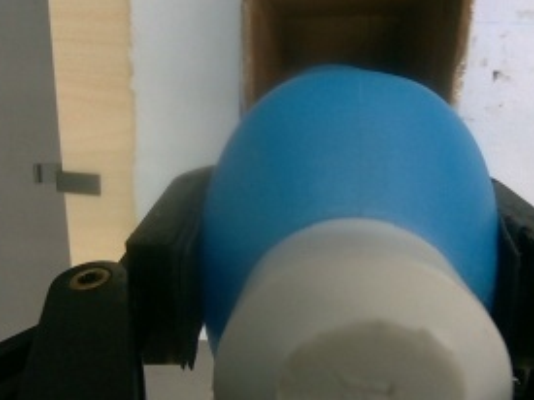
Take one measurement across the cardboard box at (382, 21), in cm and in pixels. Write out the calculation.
Actual size ≈ 9.8 cm
Opposite edges: (243, 21), (468, 21)
Size in the image = 468 - 243 = 225 px
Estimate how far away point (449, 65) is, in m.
0.193
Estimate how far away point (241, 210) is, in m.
0.076
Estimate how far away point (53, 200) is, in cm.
110.5
